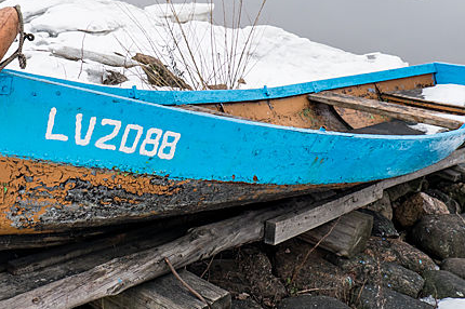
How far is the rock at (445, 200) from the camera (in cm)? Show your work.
Edges: (431, 189), (458, 212)
Physical size ~ 28.7 cm
Size in the image = sqrt((458 - 431)**2 + (212 - 189)**2) = 35 px
Focal length ~ 630 px
Distance = focal length * physical size / size in the image = 630 * 28.7 / 35 = 516.6 cm
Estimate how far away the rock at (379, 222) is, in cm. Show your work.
Edges: (359, 210), (398, 237)
Physical size ~ 32.6 cm
Size in the image = sqrt((398 - 359)**2 + (237 - 210)**2) = 47 px
Distance = focal length * physical size / size in the image = 630 * 32.6 / 47 = 437.0 cm
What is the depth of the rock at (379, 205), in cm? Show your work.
Edges: (367, 209), (387, 192)
Physical size ~ 18.6 cm
Size in the image = sqrt((387 - 367)**2 + (209 - 192)**2) = 26 px
Distance = focal length * physical size / size in the image = 630 * 18.6 / 26 = 450.7 cm
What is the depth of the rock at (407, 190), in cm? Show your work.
Edges: (388, 197), (424, 180)
Physical size ~ 29.0 cm
Size in the image = sqrt((424 - 388)**2 + (197 - 180)**2) = 40 px
Distance = focal length * physical size / size in the image = 630 * 29.0 / 40 = 456.8 cm
